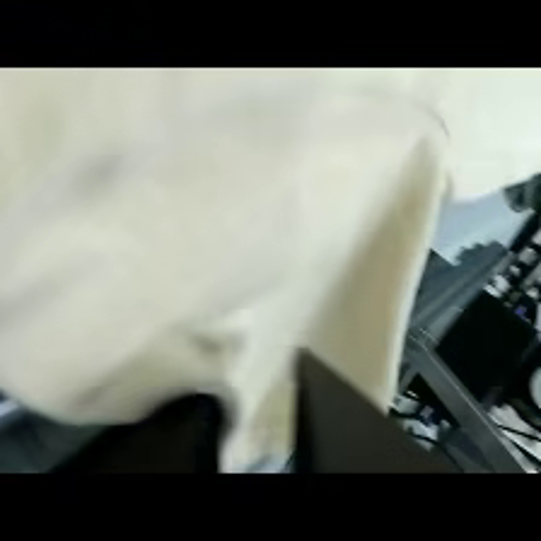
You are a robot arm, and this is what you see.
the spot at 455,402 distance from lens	44.0 cm.
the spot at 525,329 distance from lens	59.7 cm.
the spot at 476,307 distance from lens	60.8 cm.
